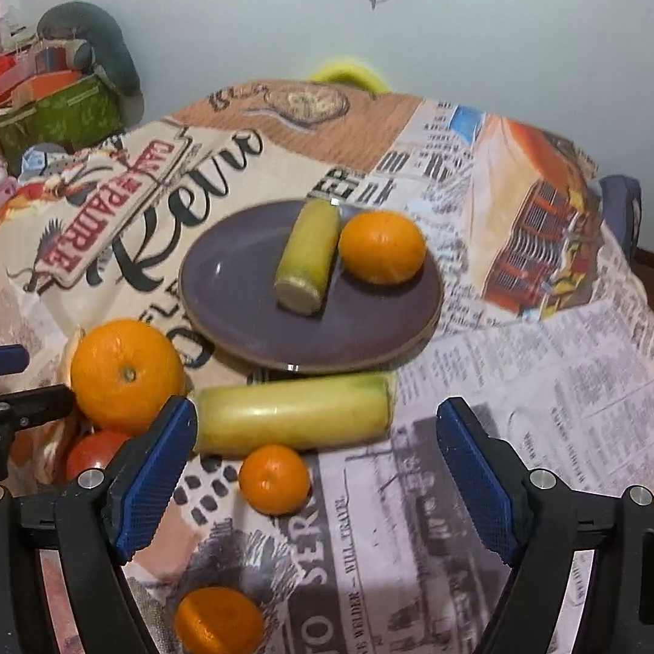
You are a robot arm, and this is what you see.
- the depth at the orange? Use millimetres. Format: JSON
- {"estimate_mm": 254}
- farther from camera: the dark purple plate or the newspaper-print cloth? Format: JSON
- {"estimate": "dark purple plate"}
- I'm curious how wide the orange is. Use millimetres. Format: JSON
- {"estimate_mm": 64}
